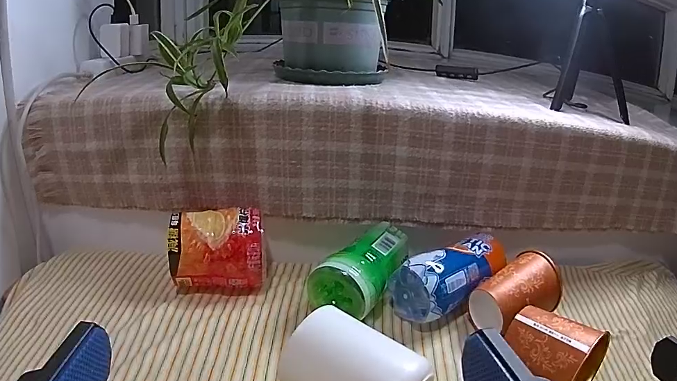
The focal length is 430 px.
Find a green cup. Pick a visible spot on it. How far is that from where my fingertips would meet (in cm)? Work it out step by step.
Where the fingertips would meet: at (279, 322), depth: about 13.1 cm
Green cup: at (353, 272), depth: about 38.3 cm
Forward = object depth - fingertip depth = 38.3 - 13.1 = 25.2 cm
Right of the fingertips: about 6.7 cm
Down from the fingertips: about 2.1 cm
Distance = sqrt(forward^2 + right^2 + down^2) = sqrt(25.2^2 + 6.7^2 + 2.1^2) = 26.2 cm
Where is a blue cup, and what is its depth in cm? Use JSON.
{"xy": [447, 279], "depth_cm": 37.7}
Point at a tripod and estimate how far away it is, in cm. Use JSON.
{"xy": [572, 57], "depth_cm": 43.8}
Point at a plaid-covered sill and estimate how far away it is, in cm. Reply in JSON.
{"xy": [364, 157], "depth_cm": 44.4}
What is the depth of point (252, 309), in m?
0.43
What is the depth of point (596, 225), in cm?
44.9
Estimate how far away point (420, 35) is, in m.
1.15
